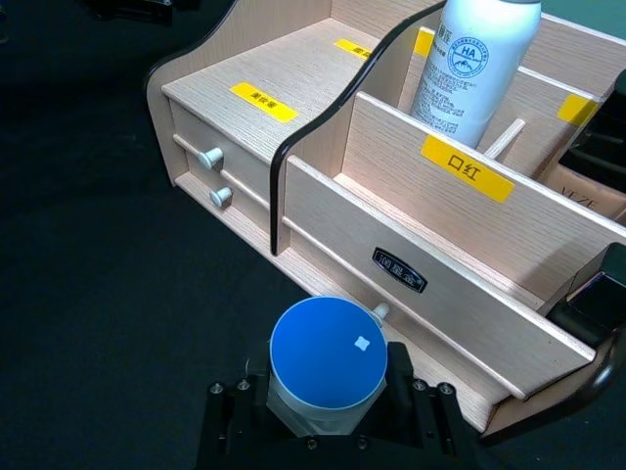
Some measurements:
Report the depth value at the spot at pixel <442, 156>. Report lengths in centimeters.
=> around 20.2 cm
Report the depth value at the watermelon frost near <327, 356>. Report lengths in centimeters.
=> around 15.0 cm
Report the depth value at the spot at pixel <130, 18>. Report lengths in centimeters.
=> around 26.6 cm
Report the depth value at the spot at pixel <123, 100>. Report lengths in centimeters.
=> around 37.0 cm
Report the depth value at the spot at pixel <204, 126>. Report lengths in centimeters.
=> around 24.0 cm
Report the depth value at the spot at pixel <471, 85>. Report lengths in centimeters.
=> around 18.4 cm
